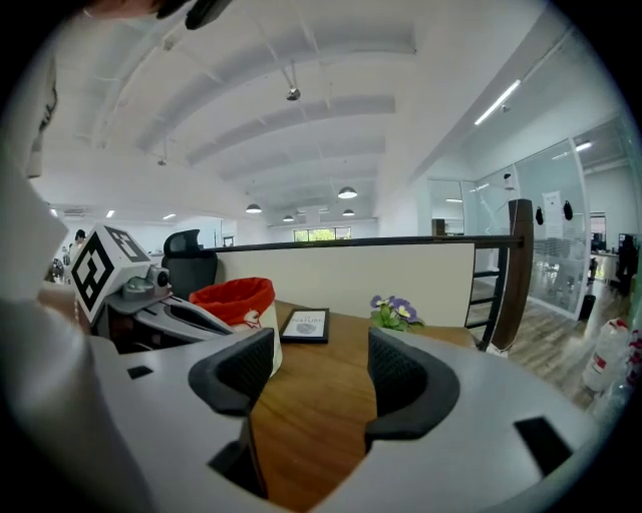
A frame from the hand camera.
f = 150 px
1. Camera distance of the flower pot at (392, 311)? Use a full sentence.
In this image, the depth of the flower pot at (392, 311) is roughly 1.0 feet.
2. What depth does the camera see the spot at (265, 177) at? Use a full sentence.
The camera is separated from the spot at (265, 177) by 15.9 feet.
3. Is the spot at (450, 201) nearer to the camera than the spot at (285, 191), or the other way round? Use a full sentence.
Comparing the spot at (285, 191) with the spot at (450, 201), the nearer to the camera is the spot at (450, 201).
4. Depth reading at the spot at (230, 156)? Use a full sentence.
The estimated depth of the spot at (230, 156) from the camera is 11.6 feet.
5. Kindly provide the distance between the flower pot at (392, 311) and the spot at (424, 181). Use a full sentence.
The vector from the flower pot at (392, 311) to the spot at (424, 181) has a length of 12.4 feet.
6. What's the z-distance of the spot at (424, 181) from the camera? Use a full sentence.
From the viewpoint of this photo, the spot at (424, 181) is 9.2 feet away.
7. Now determine: the spot at (381, 155) or the spot at (389, 378), which is farther from the camera? Use a full sentence.
Out of the spot at (381, 155) and the spot at (389, 378), the one further from the camera is the spot at (381, 155).
